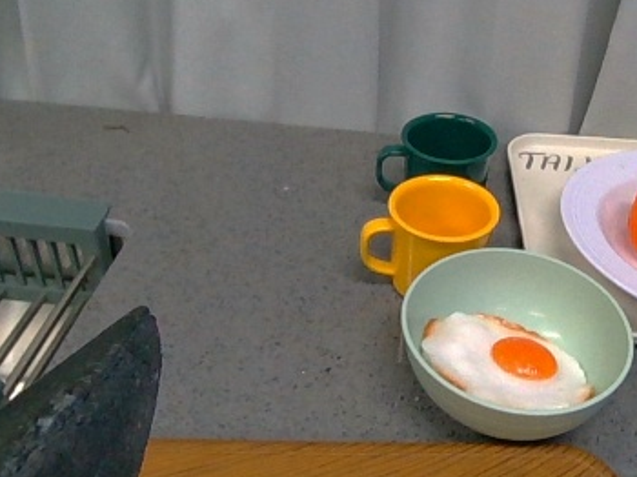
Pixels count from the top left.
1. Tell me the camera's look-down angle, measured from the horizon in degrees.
36
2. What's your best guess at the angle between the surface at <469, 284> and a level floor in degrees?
66
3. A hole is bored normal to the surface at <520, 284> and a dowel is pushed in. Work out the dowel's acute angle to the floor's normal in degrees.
65
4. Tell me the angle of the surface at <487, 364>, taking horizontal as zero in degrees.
3
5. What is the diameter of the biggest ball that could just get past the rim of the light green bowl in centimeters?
13
